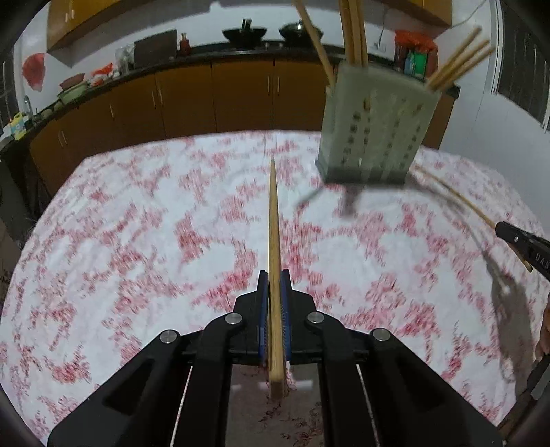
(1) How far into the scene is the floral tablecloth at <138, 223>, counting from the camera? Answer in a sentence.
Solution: In camera coordinates, the floral tablecloth at <138, 223> has a depth of 19.7 cm.
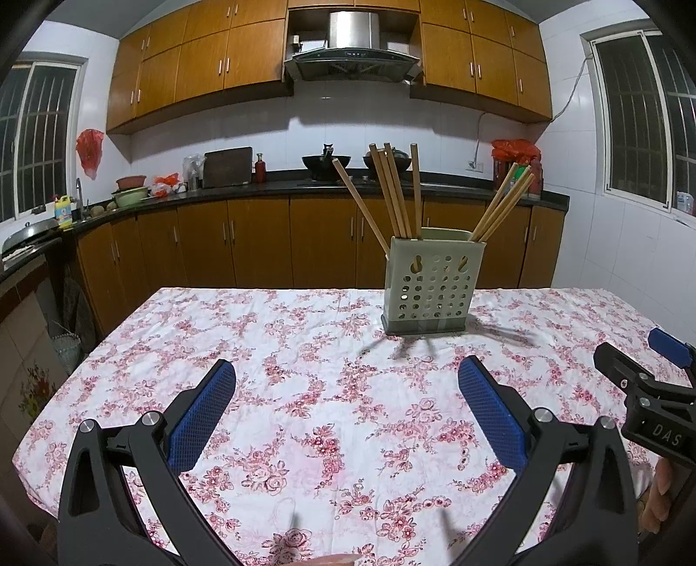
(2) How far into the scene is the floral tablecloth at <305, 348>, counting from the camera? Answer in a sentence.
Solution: In camera coordinates, the floral tablecloth at <305, 348> has a depth of 35.2 cm.
